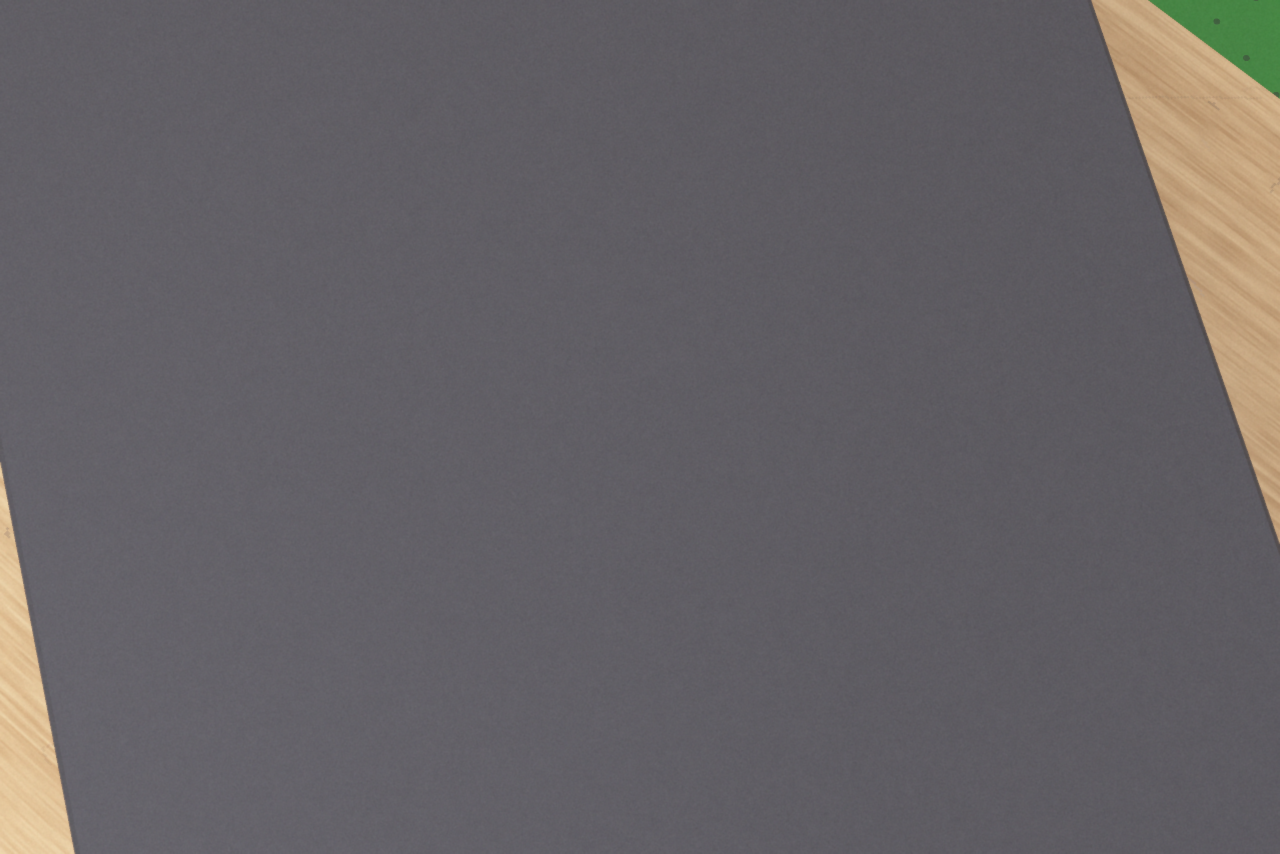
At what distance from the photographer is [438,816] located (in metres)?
0.388

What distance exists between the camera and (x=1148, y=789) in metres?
0.390

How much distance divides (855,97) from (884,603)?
73 mm

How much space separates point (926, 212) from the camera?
41.9cm

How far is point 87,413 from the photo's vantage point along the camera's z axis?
40.7cm

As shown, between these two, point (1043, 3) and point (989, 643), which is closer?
point (989, 643)

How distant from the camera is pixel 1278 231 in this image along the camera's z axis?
49.1 centimetres

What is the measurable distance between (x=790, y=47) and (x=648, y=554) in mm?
77

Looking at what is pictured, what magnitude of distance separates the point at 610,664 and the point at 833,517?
35 mm

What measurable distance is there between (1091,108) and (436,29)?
91 millimetres

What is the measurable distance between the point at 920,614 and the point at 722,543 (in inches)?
1.07

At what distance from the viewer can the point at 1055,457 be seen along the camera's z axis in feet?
1.332

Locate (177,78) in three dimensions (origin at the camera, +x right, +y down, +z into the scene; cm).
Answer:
(-6.4, -4.8, 42.5)

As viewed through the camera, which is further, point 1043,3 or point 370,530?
point 1043,3

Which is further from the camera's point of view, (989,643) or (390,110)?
(390,110)

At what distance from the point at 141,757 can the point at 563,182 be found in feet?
0.317

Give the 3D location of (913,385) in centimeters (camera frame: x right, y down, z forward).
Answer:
(3.6, -0.6, 41.0)

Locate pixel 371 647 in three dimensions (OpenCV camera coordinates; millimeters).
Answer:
(-35, 28, 396)

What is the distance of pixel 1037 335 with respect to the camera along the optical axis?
16.24 inches

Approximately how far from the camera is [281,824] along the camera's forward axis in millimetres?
387

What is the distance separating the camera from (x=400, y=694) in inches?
15.49
